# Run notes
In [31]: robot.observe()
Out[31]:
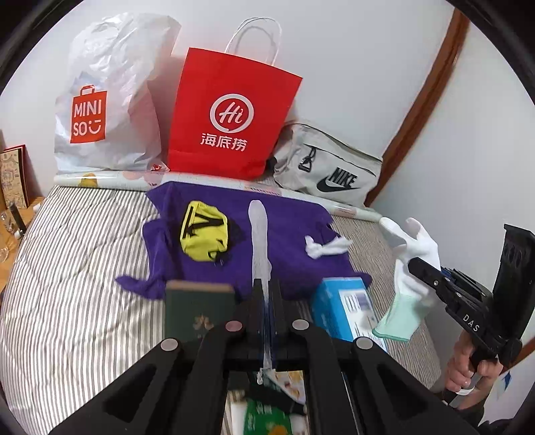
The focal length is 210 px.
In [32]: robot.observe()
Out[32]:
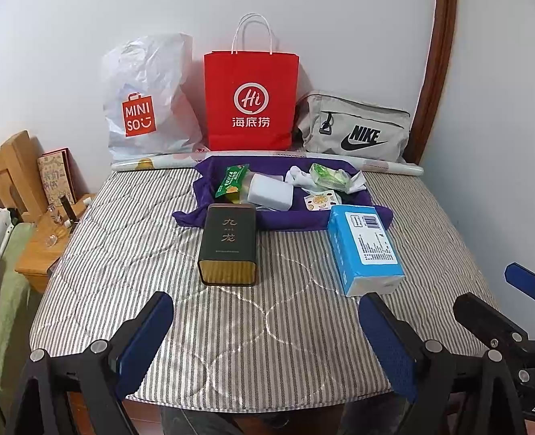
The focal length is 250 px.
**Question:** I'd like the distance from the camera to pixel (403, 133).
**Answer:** I'd estimate 630 mm.

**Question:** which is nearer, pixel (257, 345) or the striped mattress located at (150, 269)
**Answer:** That would be pixel (257, 345).

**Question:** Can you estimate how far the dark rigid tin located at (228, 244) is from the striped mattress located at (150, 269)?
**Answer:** Roughly 150 mm.

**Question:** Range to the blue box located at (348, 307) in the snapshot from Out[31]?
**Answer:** 266 mm from the camera.

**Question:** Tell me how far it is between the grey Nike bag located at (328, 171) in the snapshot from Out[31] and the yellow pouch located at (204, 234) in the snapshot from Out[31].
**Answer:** About 339 mm apart.

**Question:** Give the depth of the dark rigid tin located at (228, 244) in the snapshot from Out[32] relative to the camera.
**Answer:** Close to 338 mm.

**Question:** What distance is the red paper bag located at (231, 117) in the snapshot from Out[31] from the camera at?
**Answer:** Somewhere near 354 mm.

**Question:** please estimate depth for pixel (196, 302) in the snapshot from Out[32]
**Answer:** Roughly 333 mm from the viewpoint.

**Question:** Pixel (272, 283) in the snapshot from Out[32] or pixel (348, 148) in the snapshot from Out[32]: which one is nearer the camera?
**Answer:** Pixel (272, 283) in the snapshot from Out[32] sits closer.

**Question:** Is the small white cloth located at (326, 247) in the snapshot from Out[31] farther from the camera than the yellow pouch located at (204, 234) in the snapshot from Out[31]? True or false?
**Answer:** true

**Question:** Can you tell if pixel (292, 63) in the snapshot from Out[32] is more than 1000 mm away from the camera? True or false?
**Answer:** false

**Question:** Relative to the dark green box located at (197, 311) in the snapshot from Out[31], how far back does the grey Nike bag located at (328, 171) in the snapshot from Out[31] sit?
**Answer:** 284 mm more distance.

